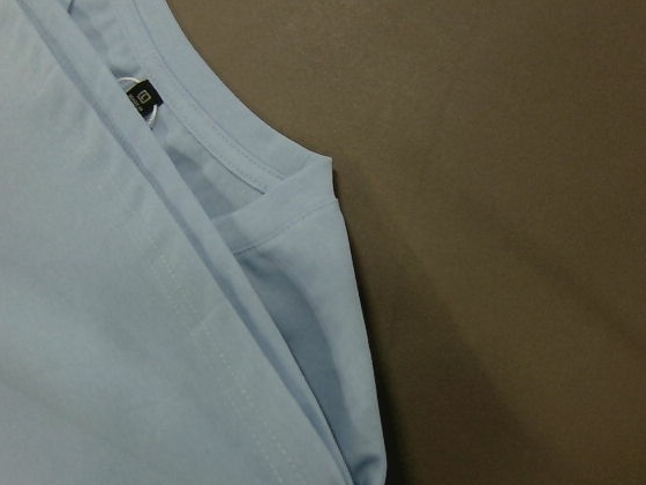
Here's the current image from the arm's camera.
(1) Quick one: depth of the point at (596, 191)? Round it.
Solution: 19cm
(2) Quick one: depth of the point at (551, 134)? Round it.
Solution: 20cm
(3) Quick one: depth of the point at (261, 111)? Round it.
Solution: 23cm
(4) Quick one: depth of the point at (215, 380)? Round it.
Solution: 20cm
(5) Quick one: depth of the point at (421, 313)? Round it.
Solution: 20cm
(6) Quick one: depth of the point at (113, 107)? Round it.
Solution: 25cm
